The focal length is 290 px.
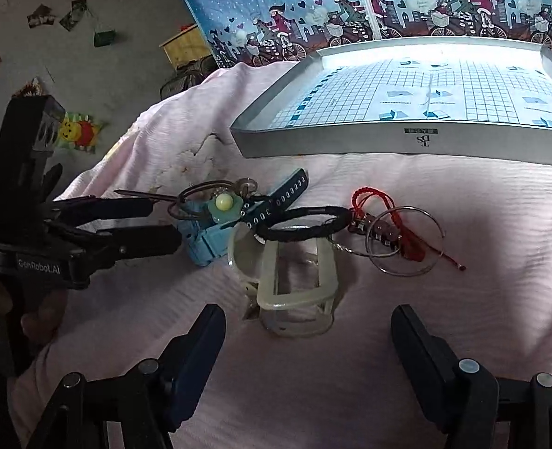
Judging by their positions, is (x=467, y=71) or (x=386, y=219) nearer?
(x=386, y=219)

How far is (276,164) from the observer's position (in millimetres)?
263

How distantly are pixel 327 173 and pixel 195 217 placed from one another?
0.108m

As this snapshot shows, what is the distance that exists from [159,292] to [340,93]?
0.925 ft

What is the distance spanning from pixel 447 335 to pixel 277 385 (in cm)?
7.8

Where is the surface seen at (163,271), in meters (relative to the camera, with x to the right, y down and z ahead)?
(-0.087, 0.035, 0.209)

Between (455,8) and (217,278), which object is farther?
(455,8)

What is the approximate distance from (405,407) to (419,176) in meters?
0.147

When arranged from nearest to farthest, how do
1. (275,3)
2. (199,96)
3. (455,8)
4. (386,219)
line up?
(386,219), (199,96), (455,8), (275,3)

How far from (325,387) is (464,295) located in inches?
3.03

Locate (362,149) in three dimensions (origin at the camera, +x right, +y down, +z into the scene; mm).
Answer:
(67, -59, 214)

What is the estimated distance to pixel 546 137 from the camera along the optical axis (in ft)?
0.386

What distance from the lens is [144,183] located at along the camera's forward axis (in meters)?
0.330

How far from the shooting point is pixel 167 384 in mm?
65

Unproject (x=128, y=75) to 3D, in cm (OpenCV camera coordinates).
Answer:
(-121.8, -119.3, 186.7)

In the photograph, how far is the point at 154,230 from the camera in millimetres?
160

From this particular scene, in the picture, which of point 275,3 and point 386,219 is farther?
point 275,3

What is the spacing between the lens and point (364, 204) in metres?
0.178

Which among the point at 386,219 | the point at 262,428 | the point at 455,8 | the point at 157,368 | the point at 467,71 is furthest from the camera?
the point at 455,8

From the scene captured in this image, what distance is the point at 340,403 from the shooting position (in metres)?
0.098

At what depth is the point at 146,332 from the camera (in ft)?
0.502

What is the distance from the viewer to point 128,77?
6.162ft

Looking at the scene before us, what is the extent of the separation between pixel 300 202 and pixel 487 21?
0.928 metres
